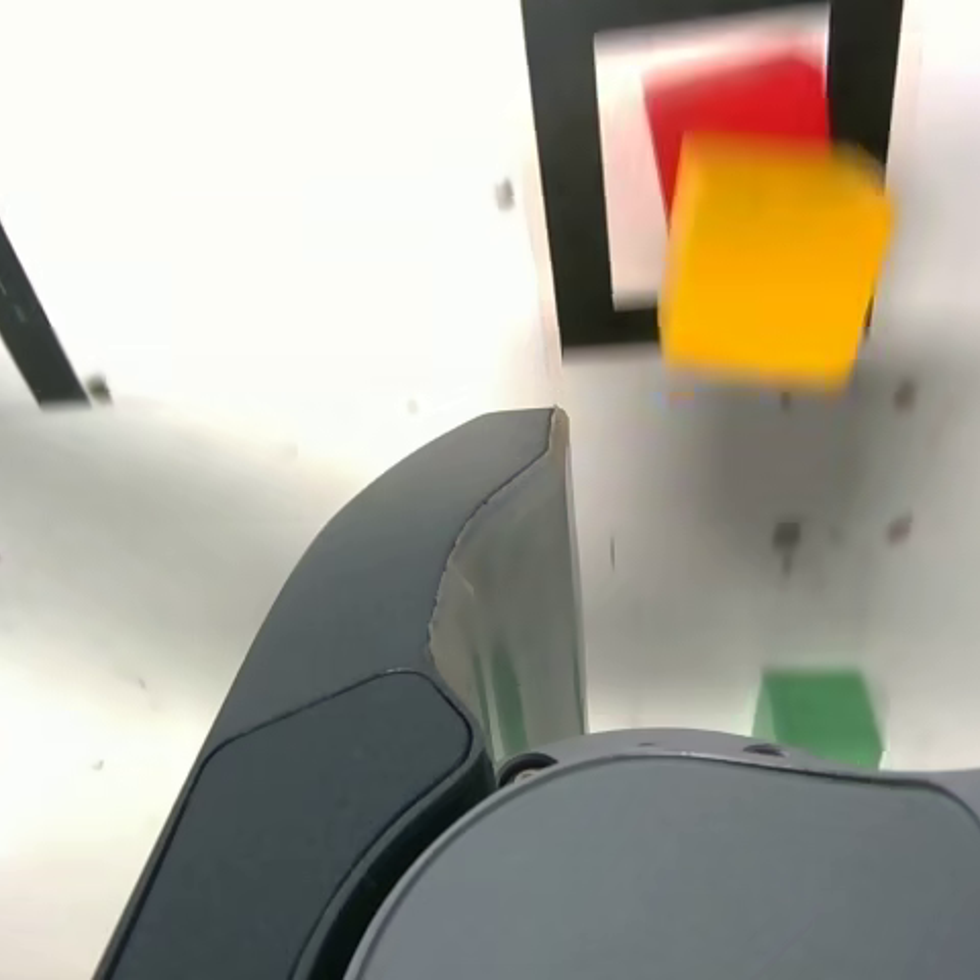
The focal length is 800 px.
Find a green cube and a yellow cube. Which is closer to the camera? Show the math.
Green cube: at (819, 717), depth ~ 32.0 cm
Yellow cube: at (772, 258), depth ~ 17.1 cm
Depths: 17.1 < 32.0
Closer to the camera: yellow cube
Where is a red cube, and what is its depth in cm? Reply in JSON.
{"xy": [727, 107], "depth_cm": 18.6}
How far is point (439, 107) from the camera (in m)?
0.221
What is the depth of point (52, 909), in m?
0.479
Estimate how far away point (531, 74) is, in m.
0.215
